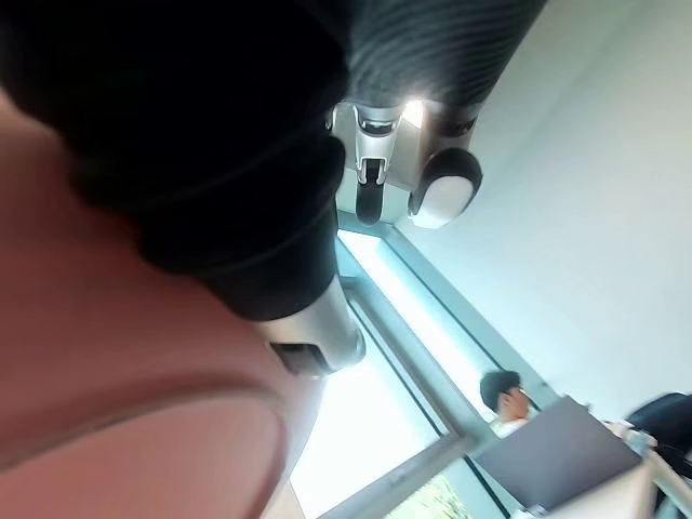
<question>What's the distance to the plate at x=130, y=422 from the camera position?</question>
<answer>7.7 centimeters.</answer>
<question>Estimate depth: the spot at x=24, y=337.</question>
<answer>6.7 centimeters.</answer>
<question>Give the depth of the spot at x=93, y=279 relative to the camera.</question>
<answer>7.3 centimeters.</answer>
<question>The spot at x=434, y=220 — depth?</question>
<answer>10.5 centimeters.</answer>
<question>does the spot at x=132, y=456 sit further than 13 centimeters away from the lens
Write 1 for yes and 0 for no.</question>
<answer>0</answer>
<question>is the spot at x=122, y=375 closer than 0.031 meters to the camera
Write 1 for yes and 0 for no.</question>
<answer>0</answer>
